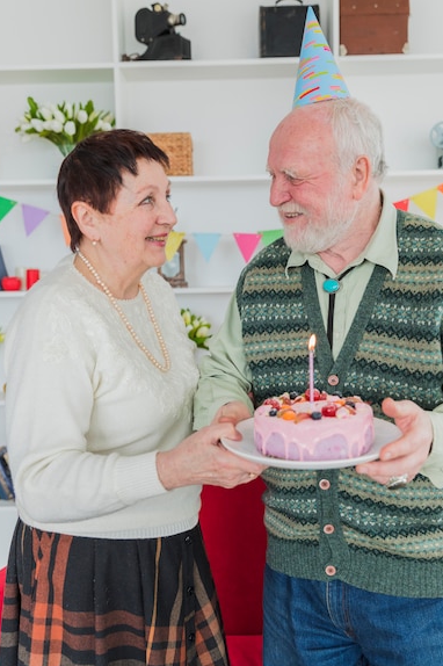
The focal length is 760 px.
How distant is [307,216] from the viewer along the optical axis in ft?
4.50

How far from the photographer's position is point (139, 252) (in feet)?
4.81

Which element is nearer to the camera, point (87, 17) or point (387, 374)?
point (387, 374)

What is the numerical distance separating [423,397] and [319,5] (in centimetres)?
269

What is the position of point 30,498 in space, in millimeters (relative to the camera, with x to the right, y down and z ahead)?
(-309, 267, 1233)

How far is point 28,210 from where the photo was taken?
342 centimetres

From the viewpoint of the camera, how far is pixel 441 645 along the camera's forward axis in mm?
1236

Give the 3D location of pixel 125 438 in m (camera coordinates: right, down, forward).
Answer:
(-0.17, 0.19, 1.37)

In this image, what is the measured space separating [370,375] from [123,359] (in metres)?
0.43

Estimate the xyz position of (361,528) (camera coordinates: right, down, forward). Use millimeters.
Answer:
(236, 330, 1283)

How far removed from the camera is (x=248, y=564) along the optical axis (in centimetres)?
193

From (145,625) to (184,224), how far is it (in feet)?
7.94

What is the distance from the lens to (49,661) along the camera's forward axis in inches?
52.2

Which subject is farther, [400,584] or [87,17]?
[87,17]

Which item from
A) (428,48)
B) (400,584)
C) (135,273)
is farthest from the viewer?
(428,48)

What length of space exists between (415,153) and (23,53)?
187 cm

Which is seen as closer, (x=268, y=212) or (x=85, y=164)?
(x=85, y=164)

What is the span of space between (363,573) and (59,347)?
0.63 metres

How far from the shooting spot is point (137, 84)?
3.46 meters

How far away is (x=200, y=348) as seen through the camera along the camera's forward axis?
11.2 ft

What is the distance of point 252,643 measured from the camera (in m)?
1.93

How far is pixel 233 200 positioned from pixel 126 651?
2.49 meters

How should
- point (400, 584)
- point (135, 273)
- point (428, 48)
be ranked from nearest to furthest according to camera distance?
point (400, 584) < point (135, 273) < point (428, 48)
